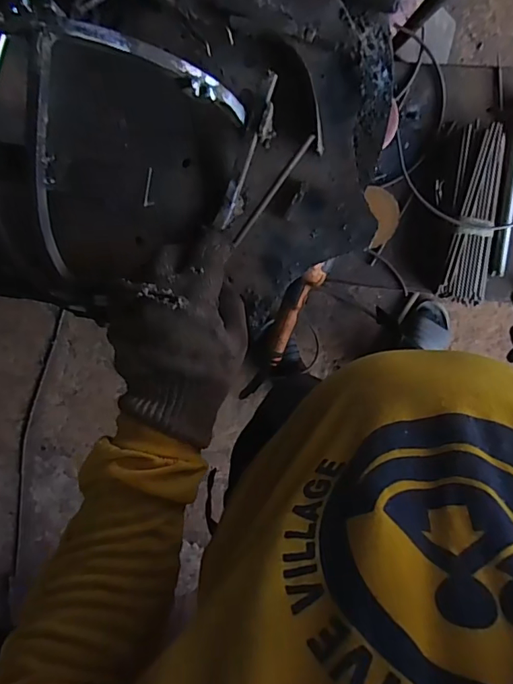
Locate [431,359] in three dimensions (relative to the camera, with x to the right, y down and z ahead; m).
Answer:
(0.121, 0.012, 0.331)

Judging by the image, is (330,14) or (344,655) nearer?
(344,655)

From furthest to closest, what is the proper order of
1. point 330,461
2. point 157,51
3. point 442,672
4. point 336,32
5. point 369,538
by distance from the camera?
point 336,32, point 157,51, point 330,461, point 369,538, point 442,672

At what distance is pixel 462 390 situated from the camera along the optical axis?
278mm

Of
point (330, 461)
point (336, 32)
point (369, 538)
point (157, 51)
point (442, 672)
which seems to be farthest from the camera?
point (336, 32)

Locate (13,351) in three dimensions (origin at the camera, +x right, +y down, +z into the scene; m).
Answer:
(-0.667, 0.025, 1.320)

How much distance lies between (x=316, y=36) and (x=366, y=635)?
0.422m

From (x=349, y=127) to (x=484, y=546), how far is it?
0.335 meters

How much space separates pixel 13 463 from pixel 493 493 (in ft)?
4.747

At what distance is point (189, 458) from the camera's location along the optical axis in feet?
1.084

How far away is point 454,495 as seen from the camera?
21.8cm

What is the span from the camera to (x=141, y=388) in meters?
0.341

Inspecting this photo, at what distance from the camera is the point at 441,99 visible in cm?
68.2

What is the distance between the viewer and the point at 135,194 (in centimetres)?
42.6

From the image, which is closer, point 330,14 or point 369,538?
point 369,538

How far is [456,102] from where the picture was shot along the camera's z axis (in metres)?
0.679

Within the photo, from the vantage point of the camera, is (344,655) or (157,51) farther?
(157,51)

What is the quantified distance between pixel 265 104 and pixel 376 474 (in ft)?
0.969

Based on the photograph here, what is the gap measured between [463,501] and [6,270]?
0.397 meters

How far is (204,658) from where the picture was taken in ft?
0.583

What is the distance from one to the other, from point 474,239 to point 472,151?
120 mm

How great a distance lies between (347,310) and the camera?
1244mm

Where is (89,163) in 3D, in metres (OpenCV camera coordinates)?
(-0.146, -0.156, 0.421)
